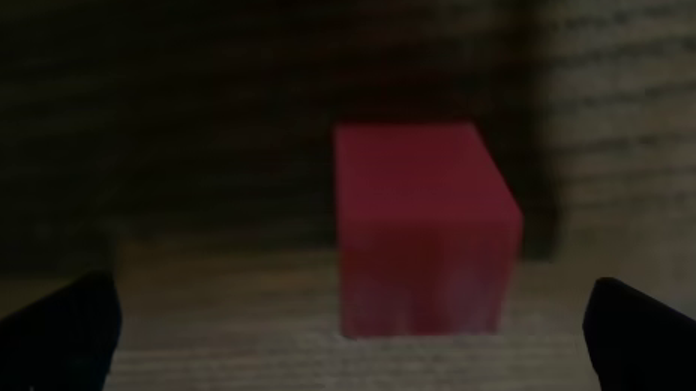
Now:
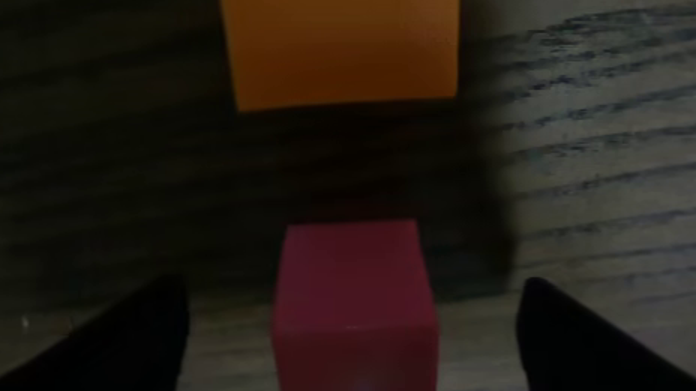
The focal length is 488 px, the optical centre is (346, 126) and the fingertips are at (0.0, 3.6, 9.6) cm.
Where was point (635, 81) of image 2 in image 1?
out of view
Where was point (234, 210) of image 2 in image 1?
[277, 109]
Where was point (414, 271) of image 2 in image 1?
[484, 171]
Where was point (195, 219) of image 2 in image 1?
[233, 118]
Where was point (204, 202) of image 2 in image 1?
[245, 99]
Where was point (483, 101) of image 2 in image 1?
out of view
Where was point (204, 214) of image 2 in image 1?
[243, 114]
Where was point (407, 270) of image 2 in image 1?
[475, 170]
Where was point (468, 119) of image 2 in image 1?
[538, 12]
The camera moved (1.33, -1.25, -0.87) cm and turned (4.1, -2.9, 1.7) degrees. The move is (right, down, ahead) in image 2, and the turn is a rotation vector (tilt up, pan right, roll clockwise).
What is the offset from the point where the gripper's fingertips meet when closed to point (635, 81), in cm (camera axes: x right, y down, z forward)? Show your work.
Match in image 1: out of view, so can't triangulate
Estimated depth ≈ 8.3 cm
Right of the camera = (x - centre x) * depth / focal length = (635 - 346) * 8.3 / 488 = 4.9 cm
Down from the camera = (y - centre y) * depth / focal length = (81 - 126) * 8.3 / 488 = -0.8 cm
From the fingertips = (right, down, depth) - fingertips = (4.9, -0.8, 8.3) - (0.0, 3.6, 9.6) = (4.9, -4.4, -1.3) cm
Between the fingers? no
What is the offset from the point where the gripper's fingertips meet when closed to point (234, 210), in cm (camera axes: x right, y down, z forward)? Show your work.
Match in image 1: (277, 109)
Lens distortion: small
With the camera's turn undone = (277, 109) rotated by (-4.1, 2.9, -1.7) degrees = (302, 146)
Shift in x = 302 - 234 = 68 px
Pixels from centre = 302 - 346 = -44 px
Depth = (focal length * move right - pixels from centre * move ahead) / shift = (488 * 1.33 - (-44) * (-0.87)) / 68 = (649.04 - 38.28) / 68 = 610.76 / 68 = 9.0 cm
Right of the camera = (x - centre x) * depth / focal length = (234 - 346) * 9.0 / 488 = -2.1 cm
Down from the camera = (y - centre y) * depth / focal length = (210 - 126) * 9.0 / 488 = 1.5 cm
From the fingertips = (right, down, depth) - fingertips = (-2.1, 1.5, 9.0) - (0.0, 3.6, 9.6) = (-2.1, -2.1, -0.6) cm
Between the fingers? no
